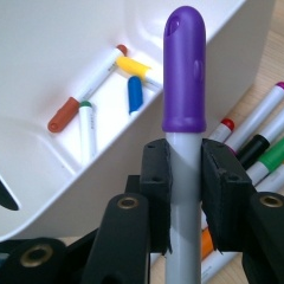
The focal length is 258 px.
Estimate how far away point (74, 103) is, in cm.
29.6
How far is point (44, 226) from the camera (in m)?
0.130
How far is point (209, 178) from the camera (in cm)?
8.5
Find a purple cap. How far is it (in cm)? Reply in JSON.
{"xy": [183, 76], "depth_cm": 9.4}
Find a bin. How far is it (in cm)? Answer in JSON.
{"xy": [0, 83], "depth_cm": 24.4}
